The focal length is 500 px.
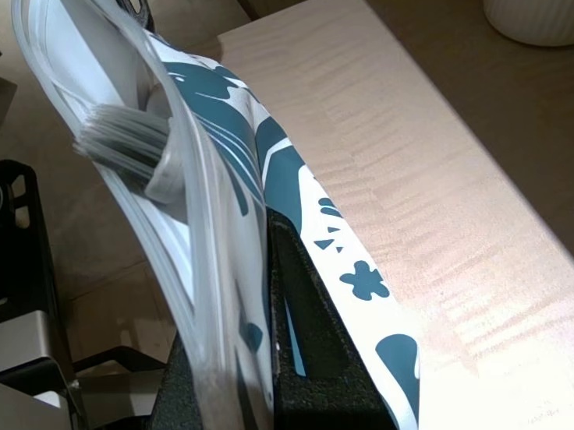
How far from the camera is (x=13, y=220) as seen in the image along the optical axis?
537mm

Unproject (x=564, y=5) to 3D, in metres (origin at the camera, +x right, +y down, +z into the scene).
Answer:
(0.176, -0.135, 0.360)

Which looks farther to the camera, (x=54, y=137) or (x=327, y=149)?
(x=54, y=137)

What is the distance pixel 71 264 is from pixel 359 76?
1.106 metres

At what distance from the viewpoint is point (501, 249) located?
1.034 ft

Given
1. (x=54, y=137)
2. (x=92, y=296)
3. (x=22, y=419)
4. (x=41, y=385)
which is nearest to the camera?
(x=22, y=419)

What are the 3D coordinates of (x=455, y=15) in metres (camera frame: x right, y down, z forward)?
(0.129, -0.155, 0.421)

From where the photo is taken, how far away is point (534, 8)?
0.370 meters

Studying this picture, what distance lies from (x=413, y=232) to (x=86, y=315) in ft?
3.492

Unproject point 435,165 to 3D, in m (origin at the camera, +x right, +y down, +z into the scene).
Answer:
(0.096, -0.033, 0.351)

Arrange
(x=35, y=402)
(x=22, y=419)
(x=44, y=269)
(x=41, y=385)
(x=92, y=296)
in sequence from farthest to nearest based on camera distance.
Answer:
(x=92, y=296) > (x=44, y=269) > (x=41, y=385) > (x=35, y=402) > (x=22, y=419)

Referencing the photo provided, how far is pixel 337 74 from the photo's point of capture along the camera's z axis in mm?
403

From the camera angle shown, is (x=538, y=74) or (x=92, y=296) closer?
(x=538, y=74)

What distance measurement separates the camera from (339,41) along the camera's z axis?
1.384 feet

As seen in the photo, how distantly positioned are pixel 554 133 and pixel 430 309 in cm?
15.0

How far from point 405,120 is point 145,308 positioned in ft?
3.113

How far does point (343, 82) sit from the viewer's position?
39.9 centimetres

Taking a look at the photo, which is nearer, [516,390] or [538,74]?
[516,390]

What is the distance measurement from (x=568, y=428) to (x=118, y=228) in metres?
1.201

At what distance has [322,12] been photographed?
1.450 ft

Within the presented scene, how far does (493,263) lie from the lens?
31.1 cm

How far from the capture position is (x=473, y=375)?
27.8 cm

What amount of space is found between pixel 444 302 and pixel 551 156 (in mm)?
124
